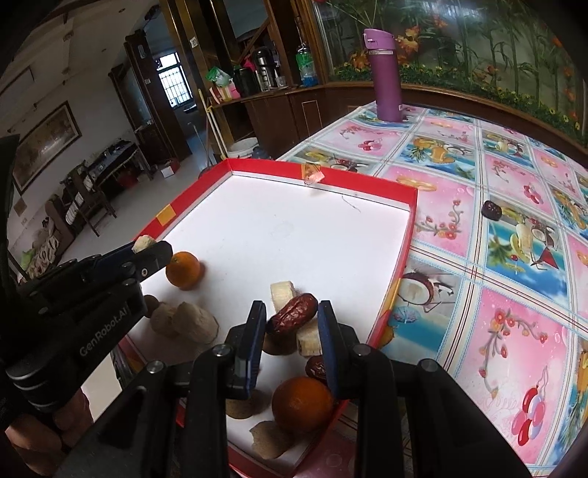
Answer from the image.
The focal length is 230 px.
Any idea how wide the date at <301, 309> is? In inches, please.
0.6
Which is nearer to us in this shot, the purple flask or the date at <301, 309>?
date
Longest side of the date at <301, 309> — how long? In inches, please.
1.1
